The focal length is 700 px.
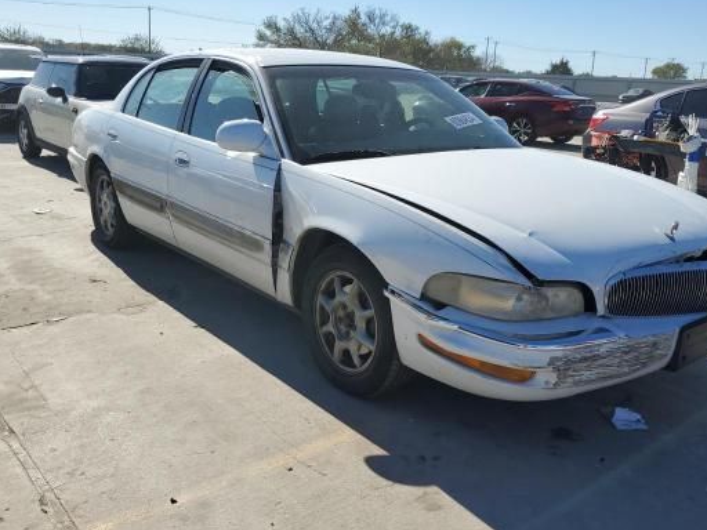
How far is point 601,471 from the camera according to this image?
2.87 metres

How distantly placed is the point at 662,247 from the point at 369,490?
5.16 feet

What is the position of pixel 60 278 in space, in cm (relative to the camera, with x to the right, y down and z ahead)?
(-212, 9, 514)

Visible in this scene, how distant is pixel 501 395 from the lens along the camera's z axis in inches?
110

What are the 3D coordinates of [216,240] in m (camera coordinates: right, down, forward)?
(-0.81, -0.14, 4.15)

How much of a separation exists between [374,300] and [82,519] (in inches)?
55.2

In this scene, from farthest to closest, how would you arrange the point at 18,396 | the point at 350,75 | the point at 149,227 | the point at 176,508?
the point at 149,227 > the point at 350,75 > the point at 18,396 > the point at 176,508

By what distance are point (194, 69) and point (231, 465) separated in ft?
9.29

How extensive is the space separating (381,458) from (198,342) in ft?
5.10

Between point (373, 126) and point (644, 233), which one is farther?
point (373, 126)

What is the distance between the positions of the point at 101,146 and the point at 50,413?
2.76m

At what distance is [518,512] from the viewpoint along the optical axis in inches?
102

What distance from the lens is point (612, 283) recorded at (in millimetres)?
2745

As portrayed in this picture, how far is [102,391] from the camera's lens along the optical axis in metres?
3.48

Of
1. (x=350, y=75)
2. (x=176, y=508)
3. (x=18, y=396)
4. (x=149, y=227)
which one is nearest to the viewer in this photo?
(x=176, y=508)

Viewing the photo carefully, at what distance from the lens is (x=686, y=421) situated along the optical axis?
10.8 ft

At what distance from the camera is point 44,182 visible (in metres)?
8.72

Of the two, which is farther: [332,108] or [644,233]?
[332,108]

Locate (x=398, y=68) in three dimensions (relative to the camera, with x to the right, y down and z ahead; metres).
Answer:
(0.30, -1.30, 4.59)

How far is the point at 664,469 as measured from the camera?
2882 mm

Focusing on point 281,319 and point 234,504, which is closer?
point 234,504

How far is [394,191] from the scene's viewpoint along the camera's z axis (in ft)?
10.2

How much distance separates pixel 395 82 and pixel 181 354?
2.08 m
